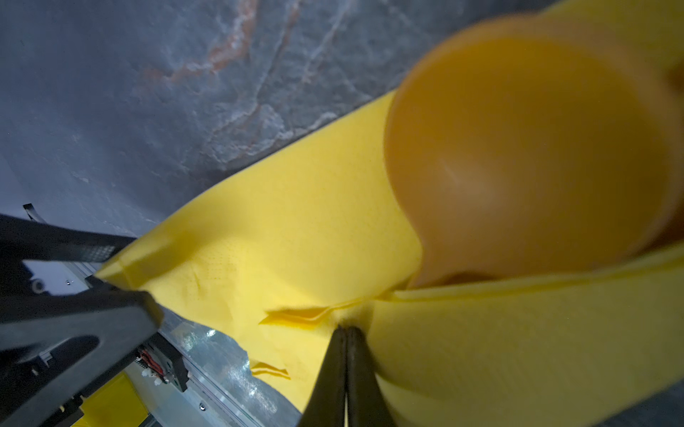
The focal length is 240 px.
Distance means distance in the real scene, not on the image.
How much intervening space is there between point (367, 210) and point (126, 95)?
0.131 metres

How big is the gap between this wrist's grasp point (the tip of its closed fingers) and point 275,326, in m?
0.036

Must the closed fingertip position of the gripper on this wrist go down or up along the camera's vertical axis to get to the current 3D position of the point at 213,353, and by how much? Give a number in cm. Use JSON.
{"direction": "down", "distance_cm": 6.4}

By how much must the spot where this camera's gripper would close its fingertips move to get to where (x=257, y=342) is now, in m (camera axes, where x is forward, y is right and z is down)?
(0.039, -0.048, 0.021)

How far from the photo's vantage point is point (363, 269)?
0.077m

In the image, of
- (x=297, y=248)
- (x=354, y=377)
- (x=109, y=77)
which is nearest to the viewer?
(x=354, y=377)

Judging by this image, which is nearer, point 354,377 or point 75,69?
point 354,377

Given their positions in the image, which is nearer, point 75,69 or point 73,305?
point 73,305

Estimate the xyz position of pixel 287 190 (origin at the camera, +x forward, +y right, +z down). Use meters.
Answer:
(0.082, -0.020, -0.005)

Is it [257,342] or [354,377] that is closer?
[354,377]

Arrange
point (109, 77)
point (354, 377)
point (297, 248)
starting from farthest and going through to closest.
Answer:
point (109, 77)
point (297, 248)
point (354, 377)

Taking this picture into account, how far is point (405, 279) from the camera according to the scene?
0.070 meters

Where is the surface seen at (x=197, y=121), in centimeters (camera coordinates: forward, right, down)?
(9.5, -5.9, -3.1)

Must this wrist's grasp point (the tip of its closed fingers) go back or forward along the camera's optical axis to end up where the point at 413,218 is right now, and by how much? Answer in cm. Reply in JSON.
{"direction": "back", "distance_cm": 3.3}

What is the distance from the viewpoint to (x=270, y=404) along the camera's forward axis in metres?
0.175

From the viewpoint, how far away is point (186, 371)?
0.884ft

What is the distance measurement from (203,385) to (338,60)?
1.050 ft

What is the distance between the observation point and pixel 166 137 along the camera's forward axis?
0.111m

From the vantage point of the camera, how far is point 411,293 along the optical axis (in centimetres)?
6.8

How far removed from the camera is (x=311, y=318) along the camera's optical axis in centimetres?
10.0

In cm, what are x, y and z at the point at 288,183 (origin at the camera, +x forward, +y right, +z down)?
(8.0, -1.9, -0.7)

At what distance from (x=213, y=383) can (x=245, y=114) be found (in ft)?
0.849

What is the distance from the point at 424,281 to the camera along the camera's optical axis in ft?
0.213

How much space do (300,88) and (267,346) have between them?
0.122 m

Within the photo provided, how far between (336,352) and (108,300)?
0.074m

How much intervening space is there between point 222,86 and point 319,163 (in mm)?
45

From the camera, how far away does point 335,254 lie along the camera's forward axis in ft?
0.266
